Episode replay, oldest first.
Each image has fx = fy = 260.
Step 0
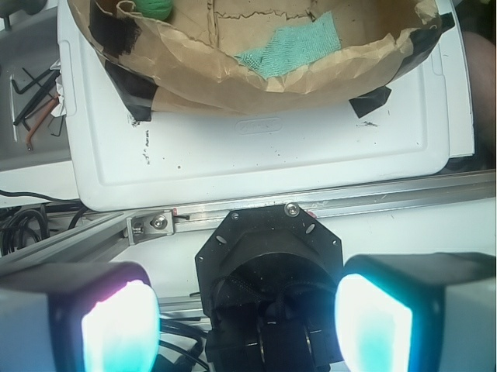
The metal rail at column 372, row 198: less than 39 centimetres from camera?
Yes.
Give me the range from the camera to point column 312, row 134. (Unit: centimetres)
27.6 centimetres.
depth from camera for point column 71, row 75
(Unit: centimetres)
27.2 centimetres.
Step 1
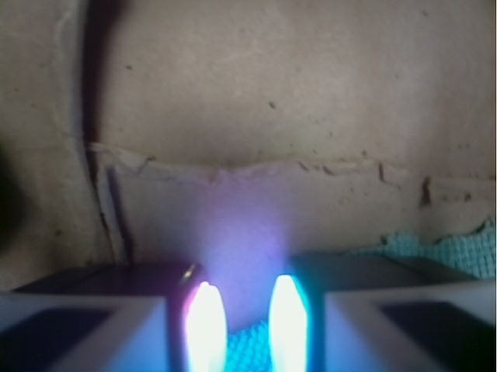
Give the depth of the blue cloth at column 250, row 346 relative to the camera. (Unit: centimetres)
7.0 centimetres.
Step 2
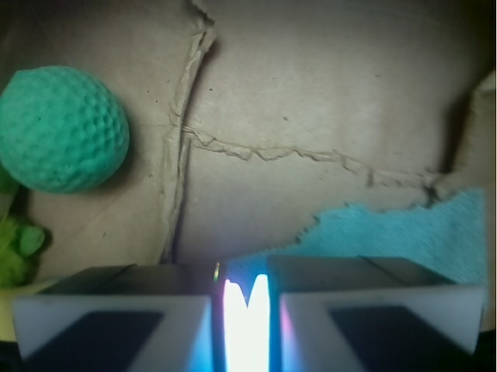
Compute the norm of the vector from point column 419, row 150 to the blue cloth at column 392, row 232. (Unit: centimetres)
3.9 centimetres.
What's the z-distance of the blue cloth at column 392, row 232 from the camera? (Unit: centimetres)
11.4 centimetres.
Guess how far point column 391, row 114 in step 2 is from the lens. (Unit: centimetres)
11.2 centimetres.
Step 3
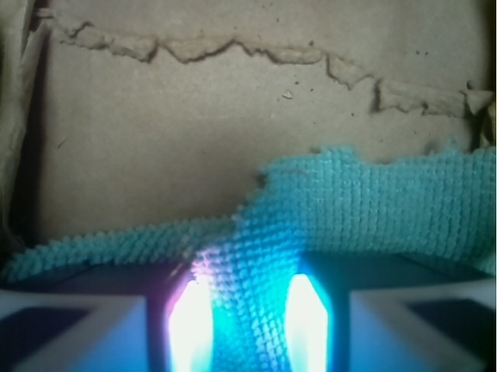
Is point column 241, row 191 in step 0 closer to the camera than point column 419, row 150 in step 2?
No.
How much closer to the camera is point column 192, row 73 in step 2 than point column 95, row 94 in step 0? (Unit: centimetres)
16.0 centimetres.
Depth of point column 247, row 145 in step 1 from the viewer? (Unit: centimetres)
6.6 centimetres.
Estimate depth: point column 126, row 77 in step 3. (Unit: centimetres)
6.2 centimetres.
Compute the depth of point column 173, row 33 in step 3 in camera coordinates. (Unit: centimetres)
6.1 centimetres.
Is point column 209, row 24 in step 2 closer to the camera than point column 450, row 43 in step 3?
No.
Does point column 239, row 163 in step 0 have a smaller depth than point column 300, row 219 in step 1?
No.
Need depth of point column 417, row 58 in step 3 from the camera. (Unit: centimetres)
6.3 centimetres.
